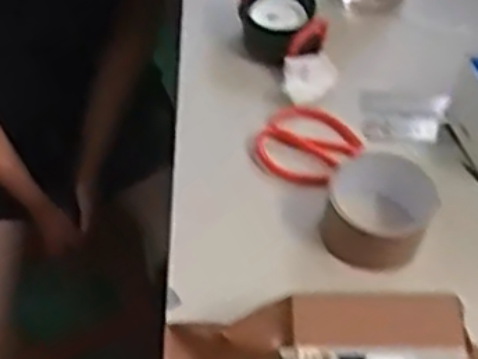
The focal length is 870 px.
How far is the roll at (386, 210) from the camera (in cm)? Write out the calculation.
Edge pixels: (324, 208), (438, 208)
Physical size ≈ 9.1 cm
Size in the image = 438 − 324 = 114 px
Depth = focal length × physical size / size in the image = 870 × 9.1 / 114 = 69.4 cm
